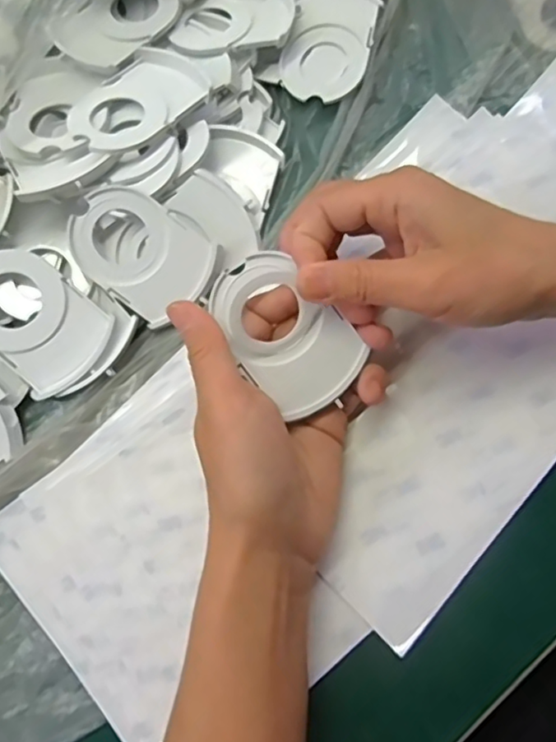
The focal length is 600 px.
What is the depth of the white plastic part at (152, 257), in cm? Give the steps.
Edges: (85, 197), (207, 291)
True span: about 8.3 cm
Span in pixels = sqrt((207 - 85)^2 + (291 - 197)^2) = 154 px
Distance from the camera = focal length * true span / span in pixels = 600 * 8.3 / 154 = 32.3 cm
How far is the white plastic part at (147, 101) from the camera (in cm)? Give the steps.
Edges: (89, 147), (196, 65)
True span: about 7.6 cm
Span in pixels = sqrt((196 - 89)^2 + (147 - 65)^2) = 135 px
Distance from the camera = focal length * true span / span in pixels = 600 * 7.6 / 135 = 33.8 cm
